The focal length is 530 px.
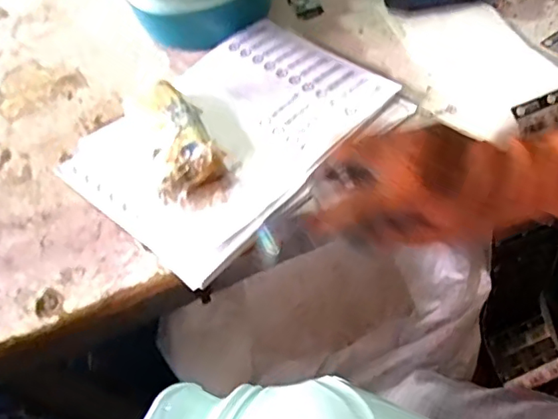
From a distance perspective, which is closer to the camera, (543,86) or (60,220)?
(543,86)

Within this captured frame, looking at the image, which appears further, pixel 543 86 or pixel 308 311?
pixel 308 311

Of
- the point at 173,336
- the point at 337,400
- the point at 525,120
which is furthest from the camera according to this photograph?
the point at 173,336

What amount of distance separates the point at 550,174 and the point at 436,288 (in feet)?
1.085

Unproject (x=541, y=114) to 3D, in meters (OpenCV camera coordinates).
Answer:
(0.246, -0.089, 0.452)

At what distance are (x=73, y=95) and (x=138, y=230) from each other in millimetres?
230

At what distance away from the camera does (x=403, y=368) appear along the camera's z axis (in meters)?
0.559

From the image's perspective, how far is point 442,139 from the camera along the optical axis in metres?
0.302

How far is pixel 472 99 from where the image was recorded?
484 millimetres

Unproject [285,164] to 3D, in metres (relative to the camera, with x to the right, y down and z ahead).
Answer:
(0.010, -0.040, 0.476)

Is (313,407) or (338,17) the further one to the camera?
(338,17)

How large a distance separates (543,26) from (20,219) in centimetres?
55.1

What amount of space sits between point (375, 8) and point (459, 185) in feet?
1.273

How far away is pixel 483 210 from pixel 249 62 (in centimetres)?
35.2

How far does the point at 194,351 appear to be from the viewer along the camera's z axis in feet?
1.895

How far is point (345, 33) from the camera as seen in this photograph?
59.8 cm

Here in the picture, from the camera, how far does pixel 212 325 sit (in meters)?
0.591

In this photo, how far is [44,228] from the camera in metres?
0.521

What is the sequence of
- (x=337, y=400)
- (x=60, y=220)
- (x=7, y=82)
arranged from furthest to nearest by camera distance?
1. (x=7, y=82)
2. (x=60, y=220)
3. (x=337, y=400)

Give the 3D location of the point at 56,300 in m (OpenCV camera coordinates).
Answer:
(-0.168, 0.071, 0.471)

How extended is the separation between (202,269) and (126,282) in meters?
0.068

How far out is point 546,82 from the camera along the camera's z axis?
0.459 meters

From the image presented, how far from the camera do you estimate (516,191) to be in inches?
11.24
